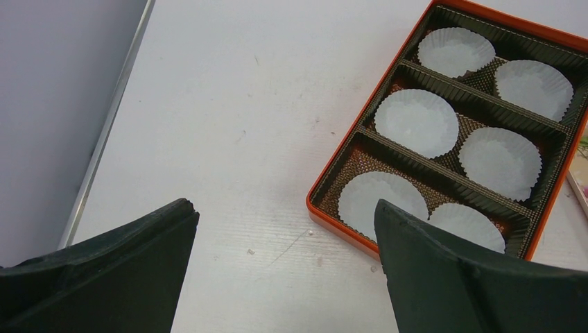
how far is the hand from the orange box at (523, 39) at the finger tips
38.8 centimeters

